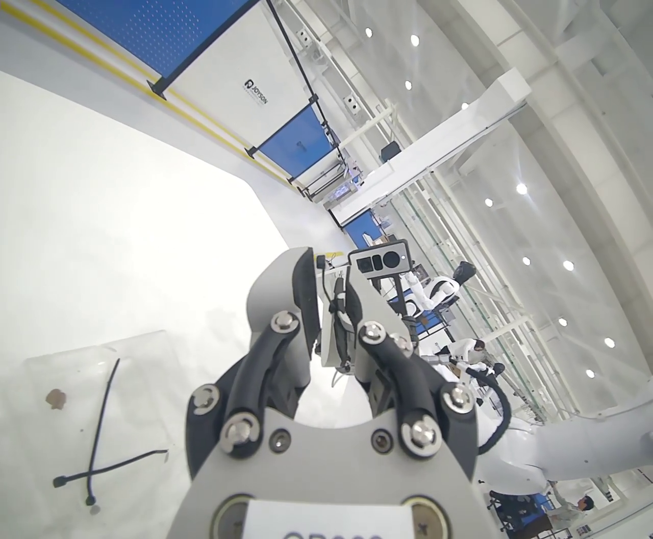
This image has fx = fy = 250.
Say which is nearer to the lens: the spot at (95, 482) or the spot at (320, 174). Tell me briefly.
The spot at (95, 482) is closer to the camera.
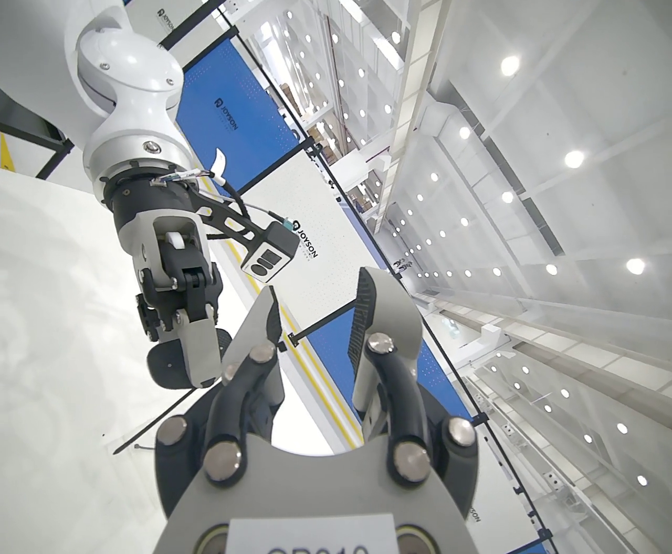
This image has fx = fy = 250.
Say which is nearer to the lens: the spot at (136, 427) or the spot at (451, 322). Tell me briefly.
The spot at (136, 427) is closer to the camera.
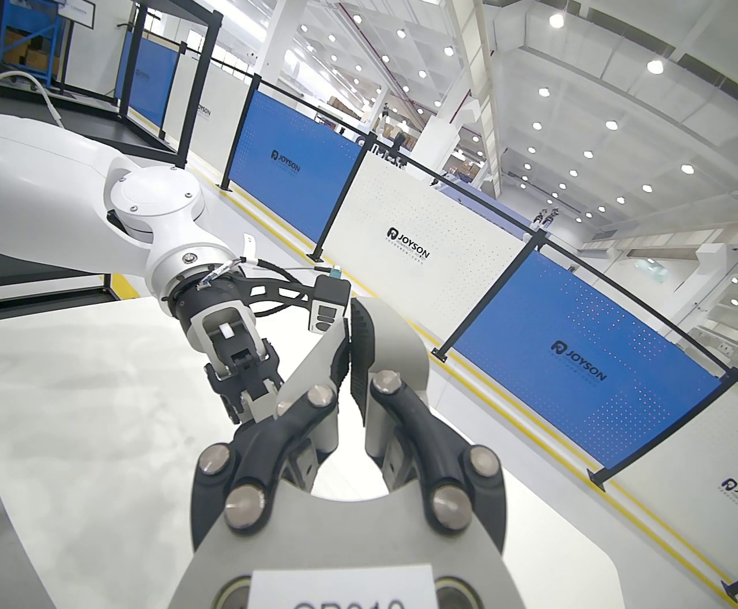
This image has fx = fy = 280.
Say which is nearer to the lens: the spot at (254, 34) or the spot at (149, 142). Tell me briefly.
The spot at (149, 142) is closer to the camera.
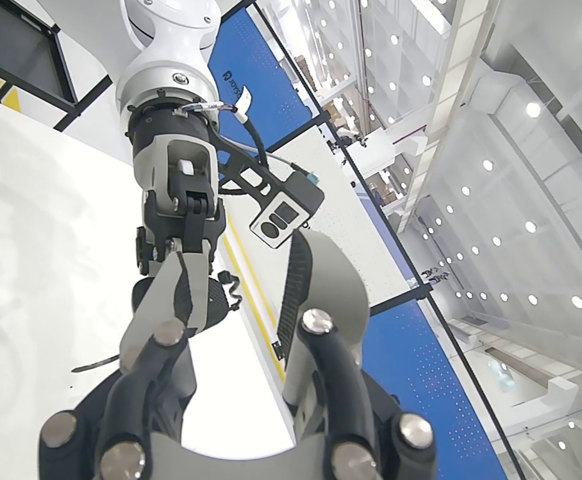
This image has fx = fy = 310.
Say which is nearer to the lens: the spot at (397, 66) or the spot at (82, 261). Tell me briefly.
The spot at (82, 261) is closer to the camera.
